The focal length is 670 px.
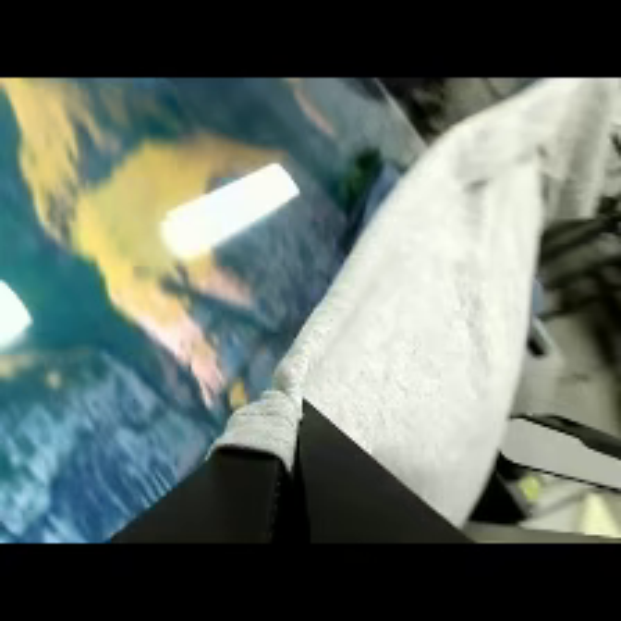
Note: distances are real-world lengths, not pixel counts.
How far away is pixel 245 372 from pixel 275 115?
393 mm

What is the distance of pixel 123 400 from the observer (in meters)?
0.58

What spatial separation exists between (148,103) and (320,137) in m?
0.30

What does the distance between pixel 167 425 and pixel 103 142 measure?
0.966ft

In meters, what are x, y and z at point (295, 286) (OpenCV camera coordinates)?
(0.007, -0.042, 0.810)

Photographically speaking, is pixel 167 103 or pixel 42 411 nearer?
pixel 42 411

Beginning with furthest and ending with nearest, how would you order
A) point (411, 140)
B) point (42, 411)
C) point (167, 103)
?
point (411, 140) > point (167, 103) > point (42, 411)

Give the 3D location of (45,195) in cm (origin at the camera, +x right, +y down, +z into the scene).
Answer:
(-22.0, -11.4, 60.0)

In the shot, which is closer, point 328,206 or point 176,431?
point 176,431

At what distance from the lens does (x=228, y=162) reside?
31.31 inches

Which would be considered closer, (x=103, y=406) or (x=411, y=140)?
(x=103, y=406)

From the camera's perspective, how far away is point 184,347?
0.65 meters

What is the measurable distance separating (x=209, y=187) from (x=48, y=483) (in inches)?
15.19

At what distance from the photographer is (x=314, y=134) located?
3.111 feet

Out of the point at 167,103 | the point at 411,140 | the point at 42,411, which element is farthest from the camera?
the point at 411,140

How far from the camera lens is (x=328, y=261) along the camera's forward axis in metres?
0.87

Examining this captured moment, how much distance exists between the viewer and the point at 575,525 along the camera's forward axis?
0.99m

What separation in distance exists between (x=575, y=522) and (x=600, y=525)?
0.08m

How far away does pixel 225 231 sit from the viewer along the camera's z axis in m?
0.75

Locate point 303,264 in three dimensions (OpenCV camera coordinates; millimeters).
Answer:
(18, -71, 836)

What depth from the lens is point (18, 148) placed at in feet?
1.97

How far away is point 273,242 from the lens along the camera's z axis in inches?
31.90

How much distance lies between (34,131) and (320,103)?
490mm
